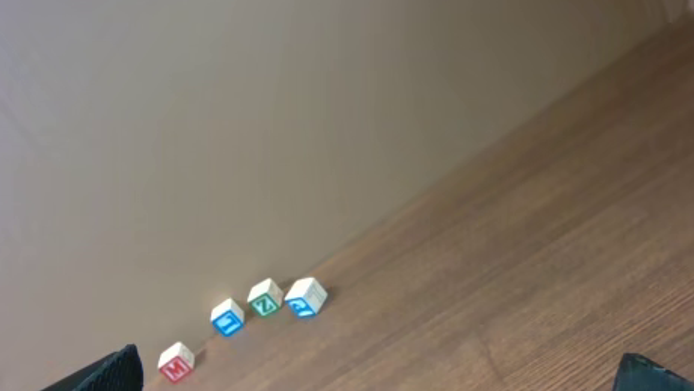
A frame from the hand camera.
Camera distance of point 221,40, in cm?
57.0 cm

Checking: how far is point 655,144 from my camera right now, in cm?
43.6 cm

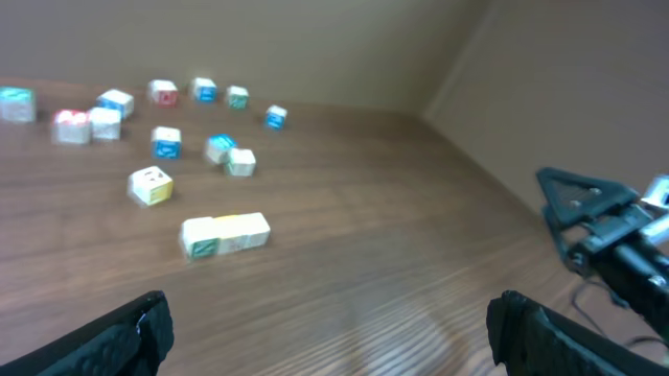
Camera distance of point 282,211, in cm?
48.5 cm

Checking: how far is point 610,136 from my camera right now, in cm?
78.0 cm

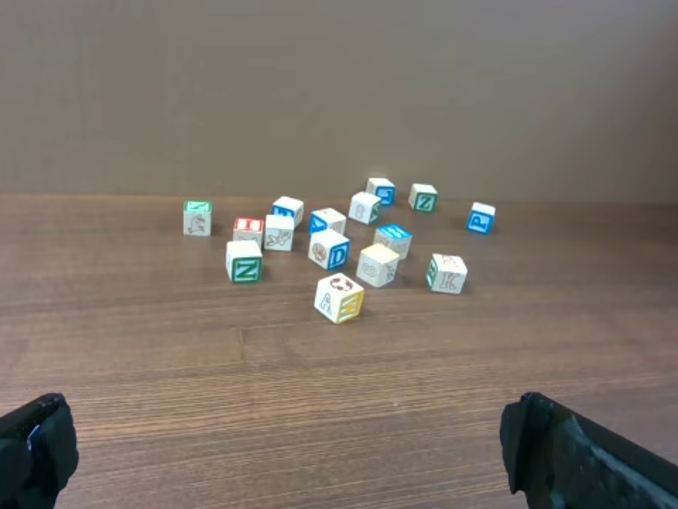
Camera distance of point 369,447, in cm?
30.0 cm

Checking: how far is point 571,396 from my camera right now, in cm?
38.0 cm

